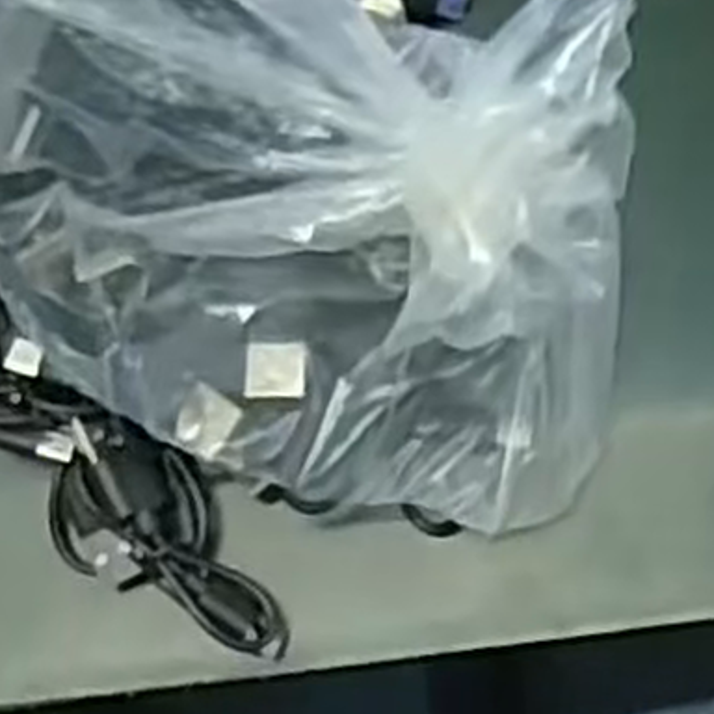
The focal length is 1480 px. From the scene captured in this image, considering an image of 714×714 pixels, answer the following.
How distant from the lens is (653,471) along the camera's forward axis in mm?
307

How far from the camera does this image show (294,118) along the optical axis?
266 mm

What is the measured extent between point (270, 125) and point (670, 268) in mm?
99

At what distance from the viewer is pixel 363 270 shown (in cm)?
29.2

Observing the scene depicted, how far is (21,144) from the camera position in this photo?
29.3 cm

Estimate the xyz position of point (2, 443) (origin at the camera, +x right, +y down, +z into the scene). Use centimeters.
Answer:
(-7.4, 1.8, 31.0)

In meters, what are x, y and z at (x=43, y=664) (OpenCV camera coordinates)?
(-0.067, 0.066, 0.312)

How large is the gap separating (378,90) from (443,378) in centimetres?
5.9

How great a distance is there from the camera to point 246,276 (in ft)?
0.946

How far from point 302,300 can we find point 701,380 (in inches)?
3.46

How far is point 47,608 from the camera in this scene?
0.314 m

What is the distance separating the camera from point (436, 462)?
297 mm

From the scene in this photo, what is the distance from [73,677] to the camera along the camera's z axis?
1.016ft

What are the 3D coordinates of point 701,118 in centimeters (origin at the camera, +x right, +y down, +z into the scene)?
(7.4, -5.1, 32.6)

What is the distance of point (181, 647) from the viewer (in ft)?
1.028
